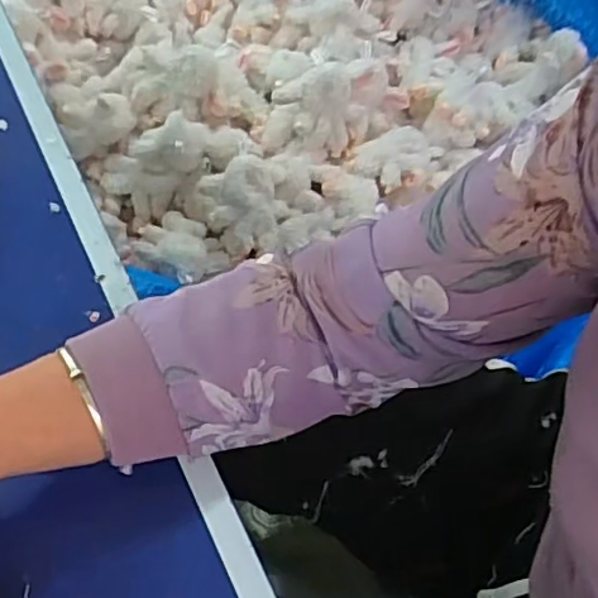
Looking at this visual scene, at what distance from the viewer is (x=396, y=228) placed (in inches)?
14.62

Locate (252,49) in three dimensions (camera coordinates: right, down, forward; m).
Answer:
(-0.075, -0.377, 1.135)

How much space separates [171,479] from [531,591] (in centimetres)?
25.1

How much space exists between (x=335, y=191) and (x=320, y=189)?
0.022 meters

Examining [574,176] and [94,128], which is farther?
[94,128]

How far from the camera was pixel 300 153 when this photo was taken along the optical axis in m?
1.036

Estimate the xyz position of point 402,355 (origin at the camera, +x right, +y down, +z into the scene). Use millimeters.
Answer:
(56, 32, 393)

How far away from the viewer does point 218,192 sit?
3.193 ft

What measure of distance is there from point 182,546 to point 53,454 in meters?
0.094

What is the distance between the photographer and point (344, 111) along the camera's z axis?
1.048 m

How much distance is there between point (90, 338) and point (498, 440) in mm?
297

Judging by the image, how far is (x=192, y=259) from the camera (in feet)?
3.205

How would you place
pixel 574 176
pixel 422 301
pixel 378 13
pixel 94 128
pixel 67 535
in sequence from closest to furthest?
1. pixel 574 176
2. pixel 422 301
3. pixel 67 535
4. pixel 94 128
5. pixel 378 13

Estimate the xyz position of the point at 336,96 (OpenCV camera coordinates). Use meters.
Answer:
(0.049, -0.276, 1.031)

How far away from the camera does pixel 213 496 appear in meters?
0.405

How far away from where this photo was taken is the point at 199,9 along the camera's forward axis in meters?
1.203

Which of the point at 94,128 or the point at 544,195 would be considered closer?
the point at 544,195

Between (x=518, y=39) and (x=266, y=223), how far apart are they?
1.825 feet

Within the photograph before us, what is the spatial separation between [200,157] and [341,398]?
2.265ft

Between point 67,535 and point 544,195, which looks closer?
point 544,195

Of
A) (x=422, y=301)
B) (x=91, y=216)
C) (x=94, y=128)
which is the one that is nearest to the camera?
(x=422, y=301)

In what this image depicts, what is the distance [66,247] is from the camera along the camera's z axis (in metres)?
0.500

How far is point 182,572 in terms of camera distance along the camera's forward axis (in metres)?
0.387
